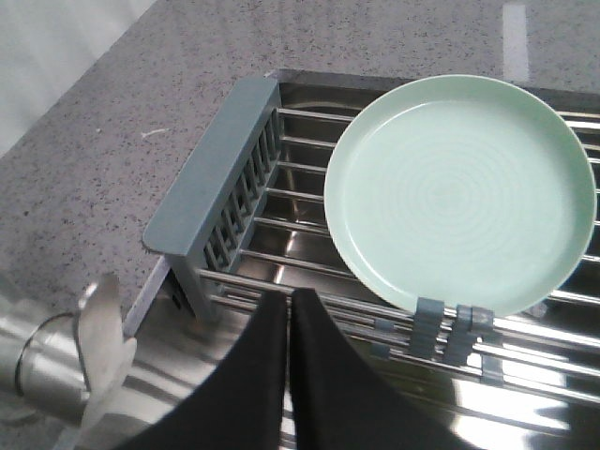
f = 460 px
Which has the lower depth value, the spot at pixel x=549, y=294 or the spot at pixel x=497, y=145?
spot at pixel x=549, y=294

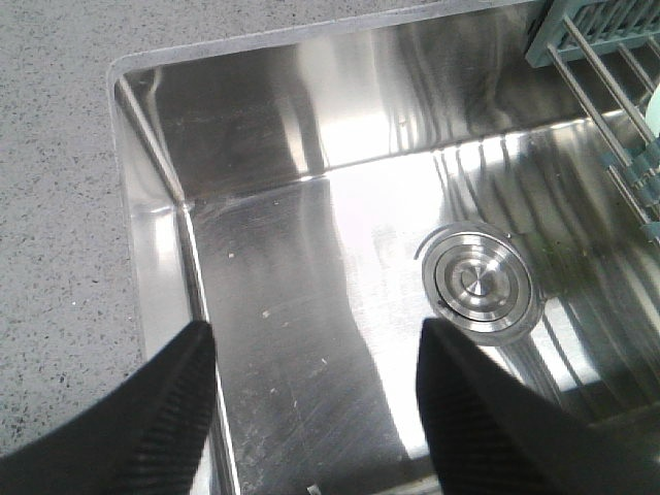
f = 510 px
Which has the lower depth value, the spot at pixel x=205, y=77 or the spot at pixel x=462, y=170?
spot at pixel x=205, y=77

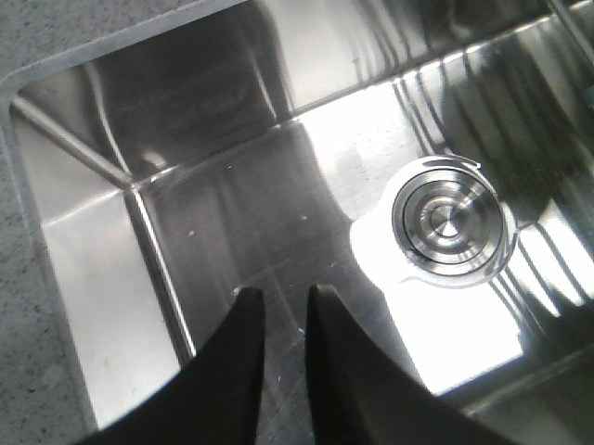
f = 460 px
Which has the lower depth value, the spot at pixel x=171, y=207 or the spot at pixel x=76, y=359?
spot at pixel x=76, y=359

